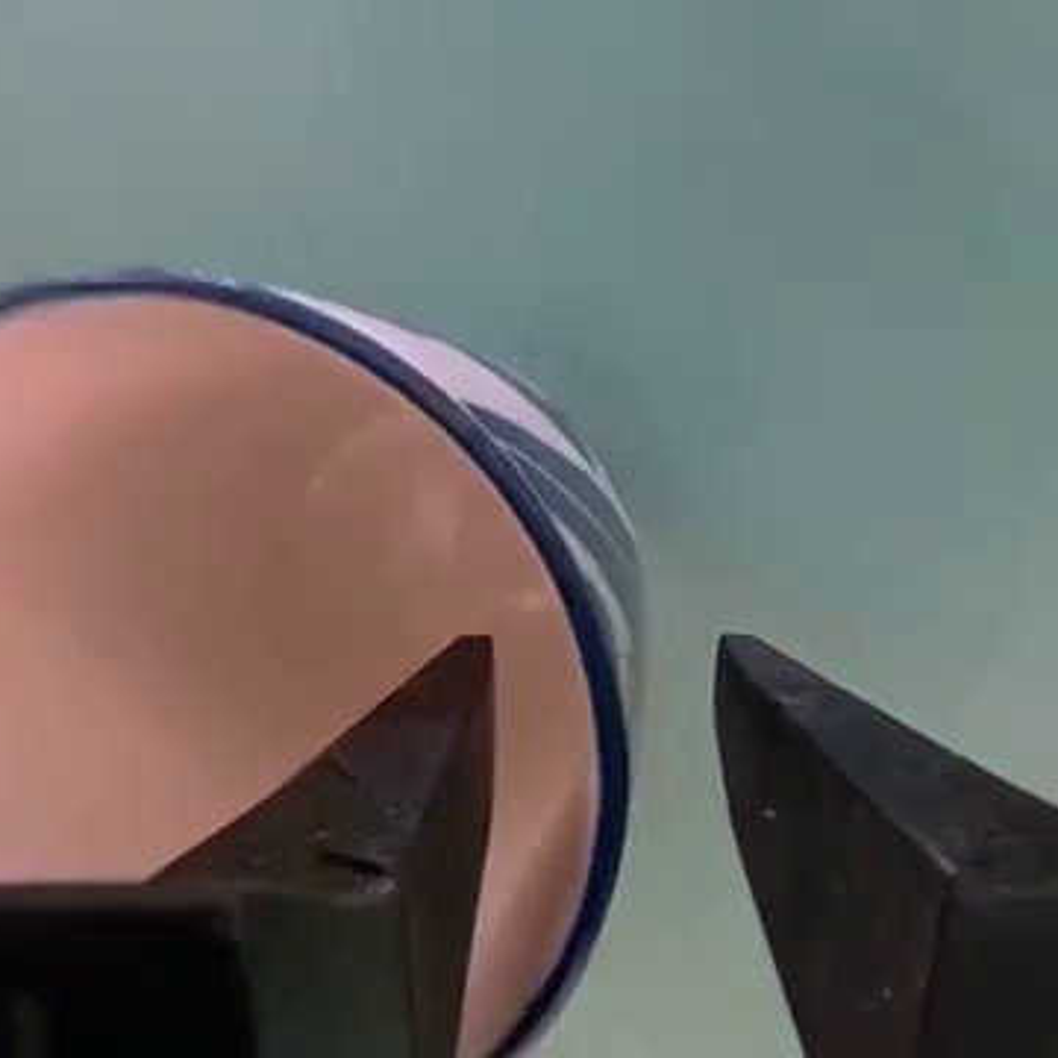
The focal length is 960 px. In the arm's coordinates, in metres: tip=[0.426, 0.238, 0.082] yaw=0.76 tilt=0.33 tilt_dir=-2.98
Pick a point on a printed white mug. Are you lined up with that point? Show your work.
Printed white mug: at (22, 656)
Going straight down, the gripper lands at: (625, 689)
Offset right in the image ≈ -0.060 m
Offset up in the image ≈ 0.006 m
Image right, in the arm's axes = (cos(yaw), sin(yaw)) = (cos(0.76), sin(0.76)) = (0.725, 0.689)
Image up, in the arm's axes = (-sin(yaw), cos(yaw)) = (-0.689, 0.725)
Move = offset right × image right + offset up × image up = -0.060 × (0.725, 0.689) + 0.006 × (-0.689, 0.725) = (-0.048, -0.037) m
New position = tip + move = (0.426, 0.238) + (-0.048, -0.037) = (0.378, 0.201) m
Length of the move = √((-0.048)² + (-0.037)²) = 0.061 m
Lined up (within 0.02 m)? 0.061 ≥ 0.02, so no
